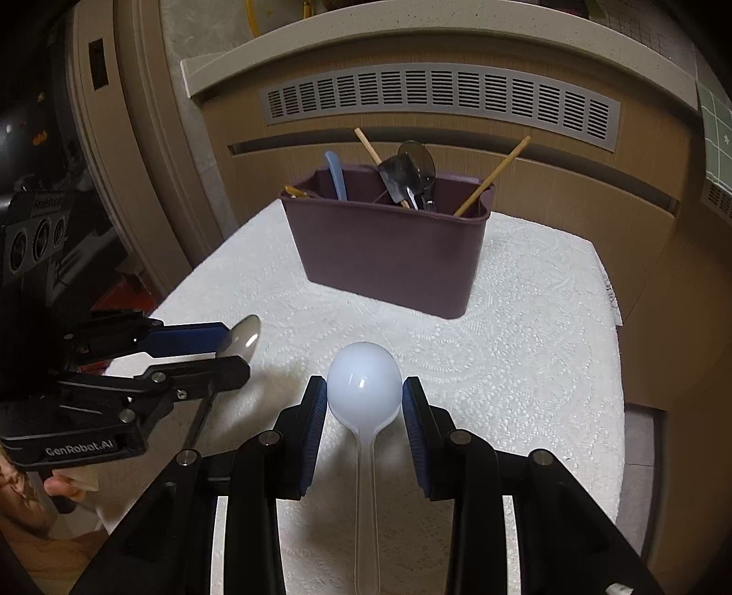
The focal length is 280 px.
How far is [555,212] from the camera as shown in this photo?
340mm

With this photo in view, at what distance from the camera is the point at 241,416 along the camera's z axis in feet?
0.673

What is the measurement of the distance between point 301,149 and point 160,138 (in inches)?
12.98

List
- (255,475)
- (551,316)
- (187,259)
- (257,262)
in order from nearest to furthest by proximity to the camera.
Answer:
(255,475) → (551,316) → (257,262) → (187,259)

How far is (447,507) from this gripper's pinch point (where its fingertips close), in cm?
10.7

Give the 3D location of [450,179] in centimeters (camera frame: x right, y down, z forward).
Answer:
(8.0, -12.0, 23.2)

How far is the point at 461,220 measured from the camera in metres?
0.177

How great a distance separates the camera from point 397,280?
0.249 meters

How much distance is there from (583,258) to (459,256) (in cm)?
25.0

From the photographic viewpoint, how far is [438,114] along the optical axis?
1.063 feet

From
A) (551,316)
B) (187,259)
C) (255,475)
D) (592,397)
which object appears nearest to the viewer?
(255,475)

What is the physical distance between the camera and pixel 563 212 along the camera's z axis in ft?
1.087

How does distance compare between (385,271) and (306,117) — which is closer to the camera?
(385,271)

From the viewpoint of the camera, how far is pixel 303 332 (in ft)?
0.861

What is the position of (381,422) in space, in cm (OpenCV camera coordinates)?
(0.7, 4.6, 10.8)

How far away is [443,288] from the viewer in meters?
0.231

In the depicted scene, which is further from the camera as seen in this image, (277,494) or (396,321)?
(396,321)

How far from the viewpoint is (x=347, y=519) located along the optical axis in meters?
0.146

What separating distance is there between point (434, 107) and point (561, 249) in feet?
0.878

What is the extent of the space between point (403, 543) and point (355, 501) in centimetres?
4.3

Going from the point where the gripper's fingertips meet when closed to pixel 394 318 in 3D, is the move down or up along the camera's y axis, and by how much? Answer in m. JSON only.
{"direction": "up", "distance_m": 0.029}

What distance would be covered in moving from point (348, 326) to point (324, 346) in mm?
31

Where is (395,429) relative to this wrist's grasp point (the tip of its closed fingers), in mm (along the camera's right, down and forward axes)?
(21, 49, 60)

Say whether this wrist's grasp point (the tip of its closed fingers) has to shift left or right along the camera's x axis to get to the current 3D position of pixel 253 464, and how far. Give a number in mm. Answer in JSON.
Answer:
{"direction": "left", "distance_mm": 31}

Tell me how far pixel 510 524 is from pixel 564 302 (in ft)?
0.747

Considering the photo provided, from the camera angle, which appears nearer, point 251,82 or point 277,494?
point 277,494

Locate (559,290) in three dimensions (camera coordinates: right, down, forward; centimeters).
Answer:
(22.0, -2.2, 26.1)
